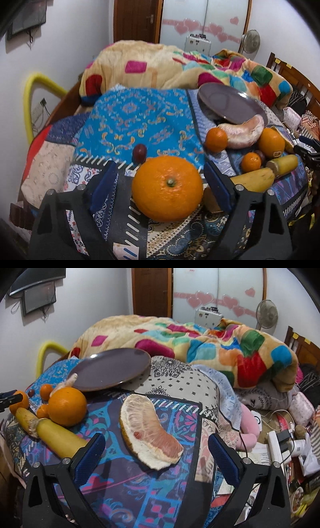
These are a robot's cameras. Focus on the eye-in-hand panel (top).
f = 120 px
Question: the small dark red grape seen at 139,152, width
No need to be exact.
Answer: 2cm

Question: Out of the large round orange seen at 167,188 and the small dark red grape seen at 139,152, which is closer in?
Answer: the large round orange

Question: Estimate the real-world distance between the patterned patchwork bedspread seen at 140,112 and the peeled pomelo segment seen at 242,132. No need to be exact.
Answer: 19cm

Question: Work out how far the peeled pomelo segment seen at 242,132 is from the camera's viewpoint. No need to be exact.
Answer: 17cm

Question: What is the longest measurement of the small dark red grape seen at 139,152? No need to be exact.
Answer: 3cm

